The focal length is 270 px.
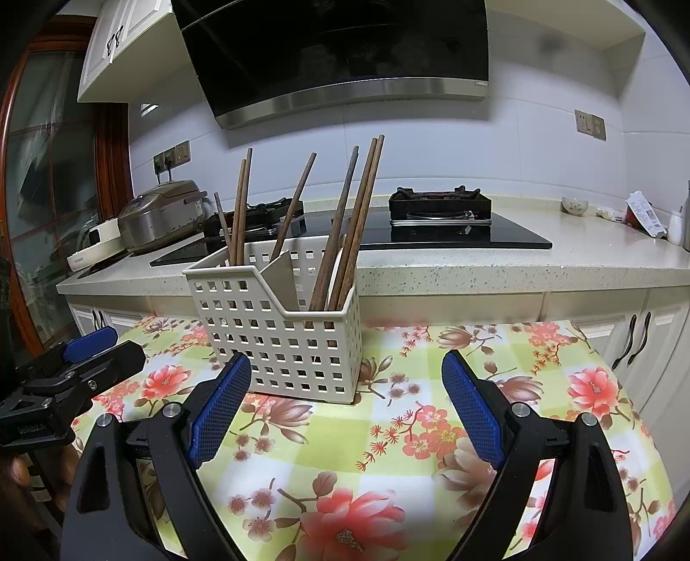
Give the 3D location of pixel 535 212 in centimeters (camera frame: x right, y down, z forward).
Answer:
(60.2, -23.4, 66.5)

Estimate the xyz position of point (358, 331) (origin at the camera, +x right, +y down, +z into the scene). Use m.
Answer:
(0.012, 0.046, 0.265)

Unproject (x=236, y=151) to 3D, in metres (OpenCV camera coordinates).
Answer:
(-0.423, -0.516, 0.866)

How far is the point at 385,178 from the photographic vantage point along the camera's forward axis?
2.705ft

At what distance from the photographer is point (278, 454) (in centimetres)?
19.0

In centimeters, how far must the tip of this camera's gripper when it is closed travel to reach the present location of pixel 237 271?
11.9

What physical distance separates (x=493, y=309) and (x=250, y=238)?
1.642 ft

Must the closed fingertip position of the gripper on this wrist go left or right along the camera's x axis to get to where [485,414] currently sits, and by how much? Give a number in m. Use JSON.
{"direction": "right", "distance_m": 0.045}

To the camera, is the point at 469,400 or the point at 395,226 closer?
the point at 469,400

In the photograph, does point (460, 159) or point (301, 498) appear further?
point (460, 159)

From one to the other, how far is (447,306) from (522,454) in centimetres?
29.4

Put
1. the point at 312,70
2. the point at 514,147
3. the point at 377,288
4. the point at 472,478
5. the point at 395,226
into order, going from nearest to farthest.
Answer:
the point at 472,478
the point at 377,288
the point at 395,226
the point at 312,70
the point at 514,147

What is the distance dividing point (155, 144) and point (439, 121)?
124.7 cm

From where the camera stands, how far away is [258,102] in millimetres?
677

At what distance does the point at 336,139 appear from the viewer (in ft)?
2.613

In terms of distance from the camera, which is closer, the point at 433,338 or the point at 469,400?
the point at 469,400

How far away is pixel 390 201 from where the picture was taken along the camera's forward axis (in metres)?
0.494

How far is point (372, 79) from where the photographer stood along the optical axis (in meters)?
0.600

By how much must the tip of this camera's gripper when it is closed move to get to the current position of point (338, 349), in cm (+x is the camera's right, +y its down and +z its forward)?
(-0.8, 1.5, 8.3)

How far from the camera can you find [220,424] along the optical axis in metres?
0.079

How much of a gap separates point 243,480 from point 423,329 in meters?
0.282

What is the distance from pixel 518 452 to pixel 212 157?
1172 mm

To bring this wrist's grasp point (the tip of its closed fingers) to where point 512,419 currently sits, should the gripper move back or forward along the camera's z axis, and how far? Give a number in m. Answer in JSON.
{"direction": "back", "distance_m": 0.064}

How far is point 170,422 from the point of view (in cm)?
6.3

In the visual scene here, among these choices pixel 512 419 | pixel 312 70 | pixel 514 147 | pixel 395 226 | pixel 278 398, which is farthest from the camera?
pixel 514 147

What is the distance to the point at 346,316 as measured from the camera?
19.9cm

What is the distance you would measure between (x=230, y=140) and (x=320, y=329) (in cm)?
97.8
